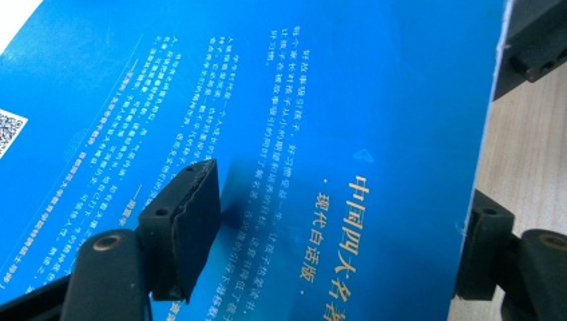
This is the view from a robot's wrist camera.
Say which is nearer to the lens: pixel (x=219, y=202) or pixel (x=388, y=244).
pixel (x=388, y=244)
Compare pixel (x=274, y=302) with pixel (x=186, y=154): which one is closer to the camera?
pixel (x=274, y=302)
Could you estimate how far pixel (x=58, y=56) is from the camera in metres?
approximately 0.162m
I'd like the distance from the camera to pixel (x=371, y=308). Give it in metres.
approximately 0.071m
